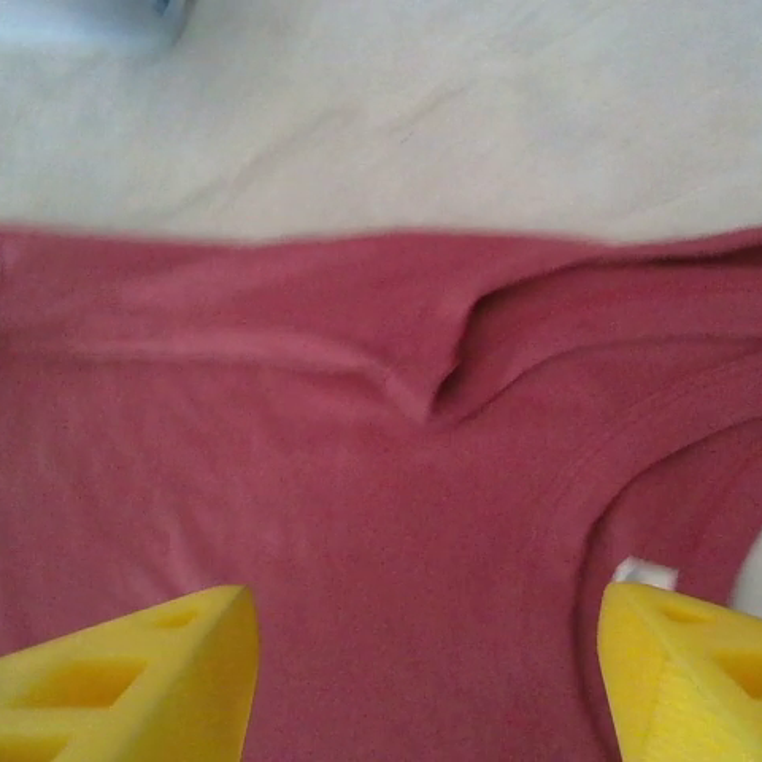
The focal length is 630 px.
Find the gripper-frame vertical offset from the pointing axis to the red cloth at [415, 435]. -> down by 51 millimetres
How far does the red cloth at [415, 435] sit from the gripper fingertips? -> 148 millimetres
